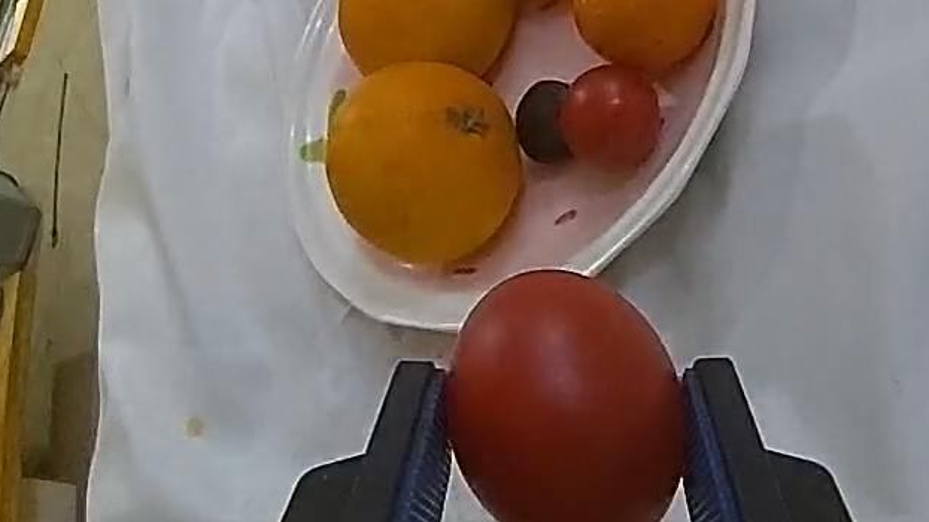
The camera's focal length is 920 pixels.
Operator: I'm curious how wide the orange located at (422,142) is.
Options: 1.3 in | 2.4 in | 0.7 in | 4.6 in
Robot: 2.4 in
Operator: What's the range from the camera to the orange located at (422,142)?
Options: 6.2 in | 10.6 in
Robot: 10.6 in
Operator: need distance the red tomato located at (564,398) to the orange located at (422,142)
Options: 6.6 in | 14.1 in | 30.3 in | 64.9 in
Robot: 6.6 in
